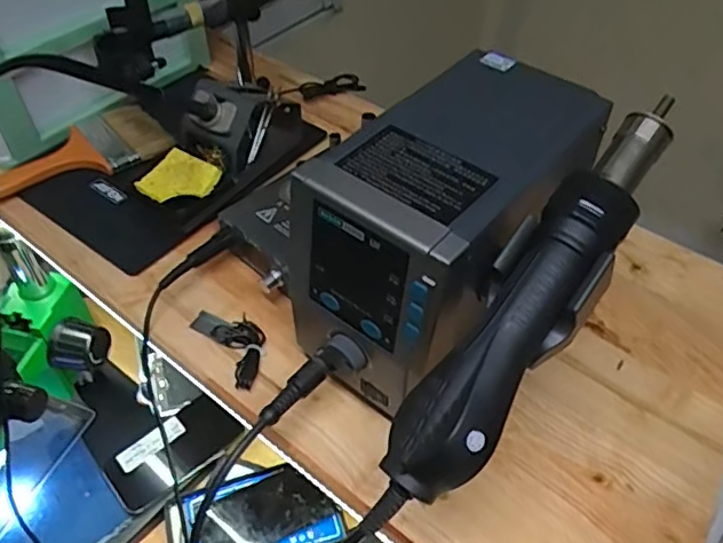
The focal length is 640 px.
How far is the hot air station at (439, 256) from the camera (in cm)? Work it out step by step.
Edges: (563, 78), (304, 352)
True size ≈ 24.6 cm
Size in pixels = √((563 - 304)² + (352 - 78)²) = 377 px
Depth = focal length × true size / size in pixels = 640 × 24.6 / 377 = 41.8 cm
